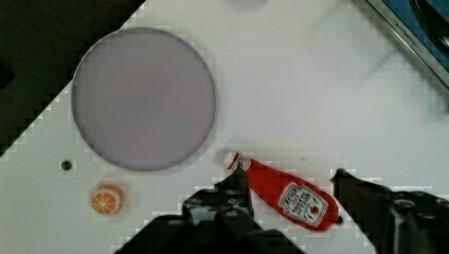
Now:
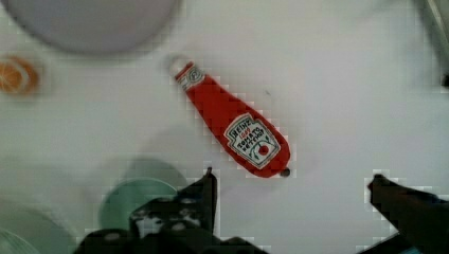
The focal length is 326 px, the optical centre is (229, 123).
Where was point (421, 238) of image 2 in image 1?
on the gripper
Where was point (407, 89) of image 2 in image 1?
out of view
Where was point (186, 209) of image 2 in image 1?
on the gripper
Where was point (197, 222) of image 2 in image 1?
on the gripper
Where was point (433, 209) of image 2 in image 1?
on the gripper
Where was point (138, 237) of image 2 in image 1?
on the gripper
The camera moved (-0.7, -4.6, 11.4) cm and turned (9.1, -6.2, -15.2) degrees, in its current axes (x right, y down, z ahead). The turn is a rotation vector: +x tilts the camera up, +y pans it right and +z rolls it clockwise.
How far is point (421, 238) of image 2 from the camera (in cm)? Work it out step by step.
Same point in image 1: it moves with the camera, so can't triangulate
Depth ≈ 12.7 cm
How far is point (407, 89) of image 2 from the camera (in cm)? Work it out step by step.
Same point in image 1: out of view, so can't triangulate
Depth ≈ 47.8 cm
